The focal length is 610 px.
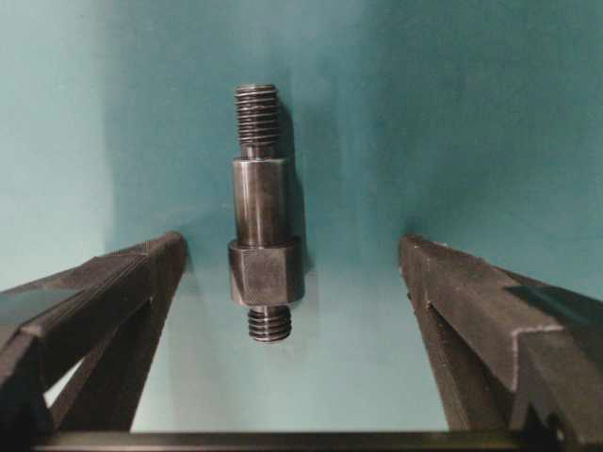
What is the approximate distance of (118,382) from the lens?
0.397 feet

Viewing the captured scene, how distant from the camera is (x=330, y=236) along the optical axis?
160 mm

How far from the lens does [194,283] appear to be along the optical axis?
163mm

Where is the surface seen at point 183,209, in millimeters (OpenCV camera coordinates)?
(-29, -7, 158)

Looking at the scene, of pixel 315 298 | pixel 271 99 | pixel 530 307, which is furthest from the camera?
pixel 315 298

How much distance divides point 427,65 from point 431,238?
1.71 inches

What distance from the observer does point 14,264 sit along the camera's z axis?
0.162m

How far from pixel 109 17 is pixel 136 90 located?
1.8cm

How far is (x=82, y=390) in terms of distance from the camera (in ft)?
0.370

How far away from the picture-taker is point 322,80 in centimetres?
14.9

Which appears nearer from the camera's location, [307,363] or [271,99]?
[271,99]

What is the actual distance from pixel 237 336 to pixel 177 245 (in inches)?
1.17

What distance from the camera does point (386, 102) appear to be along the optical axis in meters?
0.150

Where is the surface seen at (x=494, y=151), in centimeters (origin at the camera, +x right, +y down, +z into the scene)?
(4.9, -2.1, 15.4)

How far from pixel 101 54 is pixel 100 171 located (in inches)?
1.13

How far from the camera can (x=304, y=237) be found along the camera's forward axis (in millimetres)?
159

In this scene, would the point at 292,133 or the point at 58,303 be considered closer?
the point at 58,303

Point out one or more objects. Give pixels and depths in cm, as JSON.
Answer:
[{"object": "shaft", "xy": [263, 235], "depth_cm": 14.5}]
